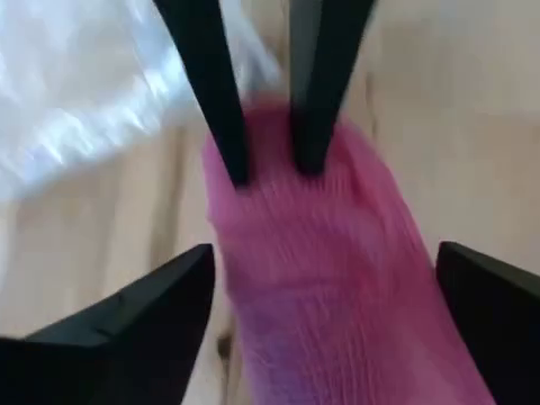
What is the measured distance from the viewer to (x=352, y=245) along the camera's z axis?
11.6cm

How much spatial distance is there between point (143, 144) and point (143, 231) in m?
0.035

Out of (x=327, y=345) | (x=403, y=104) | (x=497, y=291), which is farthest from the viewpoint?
(x=403, y=104)

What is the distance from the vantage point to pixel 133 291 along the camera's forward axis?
7.4 centimetres

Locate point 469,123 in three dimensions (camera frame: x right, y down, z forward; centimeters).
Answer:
(7.6, -3.0, 13.4)

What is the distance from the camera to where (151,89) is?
155 millimetres

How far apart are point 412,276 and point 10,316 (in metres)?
0.152

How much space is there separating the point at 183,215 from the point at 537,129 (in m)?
0.138

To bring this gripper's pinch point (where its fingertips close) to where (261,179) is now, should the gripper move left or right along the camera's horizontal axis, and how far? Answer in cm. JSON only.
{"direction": "left", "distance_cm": 2.0}

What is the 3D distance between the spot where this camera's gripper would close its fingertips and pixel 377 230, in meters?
0.023

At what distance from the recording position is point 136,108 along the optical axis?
155 mm

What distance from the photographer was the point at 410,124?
137 mm

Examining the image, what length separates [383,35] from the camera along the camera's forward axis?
0.144 meters

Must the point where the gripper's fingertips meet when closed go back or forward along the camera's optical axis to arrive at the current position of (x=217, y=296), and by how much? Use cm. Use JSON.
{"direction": "forward", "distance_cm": 2.7}

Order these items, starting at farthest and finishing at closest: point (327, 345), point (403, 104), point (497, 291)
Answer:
point (403, 104) > point (327, 345) > point (497, 291)

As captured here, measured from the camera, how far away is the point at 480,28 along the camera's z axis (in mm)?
139

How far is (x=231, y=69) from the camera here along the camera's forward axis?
0.308 feet

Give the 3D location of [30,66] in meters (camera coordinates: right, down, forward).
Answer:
(-0.104, -0.059, 0.165)

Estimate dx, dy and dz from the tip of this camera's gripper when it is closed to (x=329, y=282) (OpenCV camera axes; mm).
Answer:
(1, 7, 5)

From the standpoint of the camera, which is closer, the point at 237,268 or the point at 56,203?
the point at 237,268

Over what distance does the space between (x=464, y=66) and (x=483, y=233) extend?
6.5cm

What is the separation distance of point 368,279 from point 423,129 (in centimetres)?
6.3

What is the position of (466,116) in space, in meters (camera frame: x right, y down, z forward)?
(0.075, -0.033, 0.134)

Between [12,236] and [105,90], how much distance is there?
7.0 cm

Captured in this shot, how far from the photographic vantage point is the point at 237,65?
15.0 cm

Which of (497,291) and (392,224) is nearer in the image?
(497,291)

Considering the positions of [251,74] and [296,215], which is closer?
[296,215]
